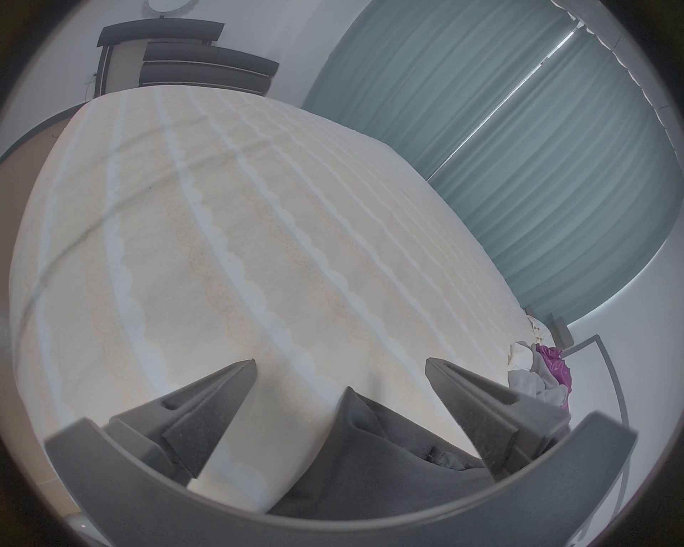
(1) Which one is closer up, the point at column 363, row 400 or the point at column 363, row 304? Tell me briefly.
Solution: The point at column 363, row 400, by the look of it.
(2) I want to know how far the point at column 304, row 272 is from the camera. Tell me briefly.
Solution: The depth is 16.1 centimetres.
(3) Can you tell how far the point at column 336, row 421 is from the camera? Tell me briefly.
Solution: I'd say 10.2 centimetres.
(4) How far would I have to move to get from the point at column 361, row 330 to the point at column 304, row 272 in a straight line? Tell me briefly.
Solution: It comes to 7.3 centimetres.
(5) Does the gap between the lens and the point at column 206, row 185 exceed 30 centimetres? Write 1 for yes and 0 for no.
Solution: 0
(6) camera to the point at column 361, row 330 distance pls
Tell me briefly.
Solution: The depth is 16.0 centimetres.
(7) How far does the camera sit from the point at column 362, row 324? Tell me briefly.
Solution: 16.4 centimetres, roughly.
